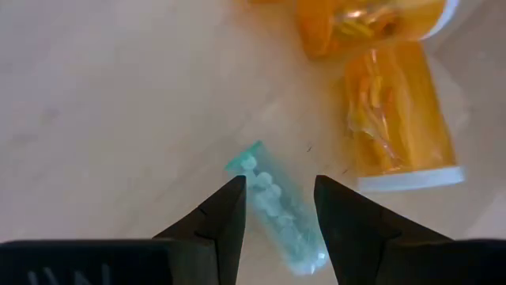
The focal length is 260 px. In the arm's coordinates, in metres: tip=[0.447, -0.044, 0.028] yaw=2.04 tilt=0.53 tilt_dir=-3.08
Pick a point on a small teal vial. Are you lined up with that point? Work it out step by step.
Small teal vial: at (278, 210)
Spot straight below the gripper: (263, 189)
Offset right in the picture ≈ 0.008 m
Offset up in the picture ≈ -0.011 m
Picture right, in the arm's axes = (cos(yaw), sin(yaw)) = (cos(2.04), sin(2.04)) = (-0.452, 0.892)
Picture up, in the arm's axes = (-sin(yaw), cos(yaw)) = (-0.892, -0.452)
Move = offset right × picture right + offset up × picture up = 0.008 × (-0.452, 0.892) + (-0.011) × (-0.892, -0.452) = (0.006, 0.012) m
Target = tip + move = (0.447, -0.044) + (0.006, 0.012) = (0.453, -0.032) m
Distance to move = √(0.006² + 0.012²) = 0.013 m
Lined up (within 0.02 m)? 0.013 < 0.02, so yes
